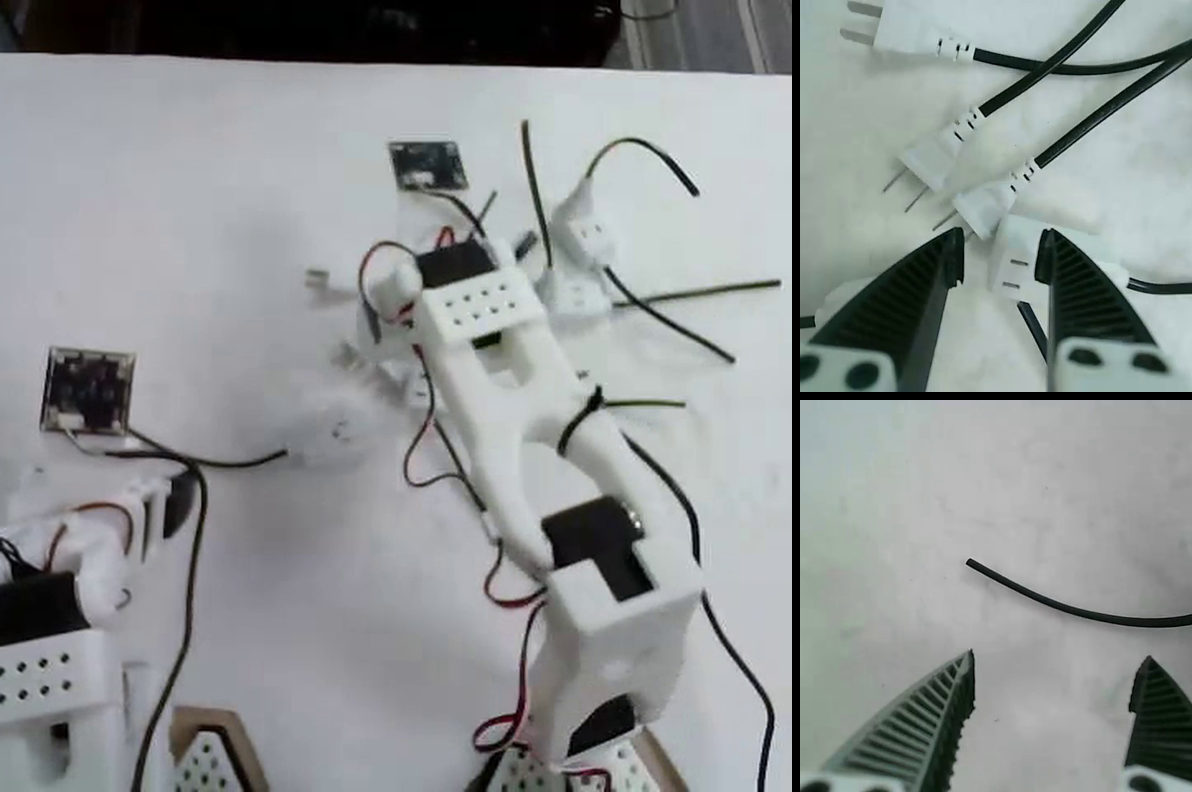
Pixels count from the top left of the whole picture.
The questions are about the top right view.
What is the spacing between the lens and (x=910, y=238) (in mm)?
176

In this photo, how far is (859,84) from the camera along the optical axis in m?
0.17

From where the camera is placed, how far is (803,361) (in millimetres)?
73

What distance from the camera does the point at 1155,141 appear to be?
16.3 cm

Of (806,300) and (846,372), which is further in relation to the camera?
(806,300)

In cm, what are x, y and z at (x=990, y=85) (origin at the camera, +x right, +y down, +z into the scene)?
(-0.3, -4.9, 16.3)

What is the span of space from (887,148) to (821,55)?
0.167 feet

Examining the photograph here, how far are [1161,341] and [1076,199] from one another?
78mm

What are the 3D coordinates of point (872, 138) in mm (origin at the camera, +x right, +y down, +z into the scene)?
(-57, -26, 170)

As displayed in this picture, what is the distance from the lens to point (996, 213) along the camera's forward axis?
0.535 ft

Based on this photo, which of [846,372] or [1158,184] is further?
[1158,184]

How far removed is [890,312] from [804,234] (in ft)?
0.36

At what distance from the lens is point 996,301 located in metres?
0.18

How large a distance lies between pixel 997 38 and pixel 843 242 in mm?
119

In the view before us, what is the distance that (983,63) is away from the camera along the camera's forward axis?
16.2cm

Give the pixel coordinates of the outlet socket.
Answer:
[1007,264]

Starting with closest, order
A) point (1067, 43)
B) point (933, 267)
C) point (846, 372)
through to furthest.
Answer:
point (846, 372), point (933, 267), point (1067, 43)

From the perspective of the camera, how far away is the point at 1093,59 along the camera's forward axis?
16.0cm
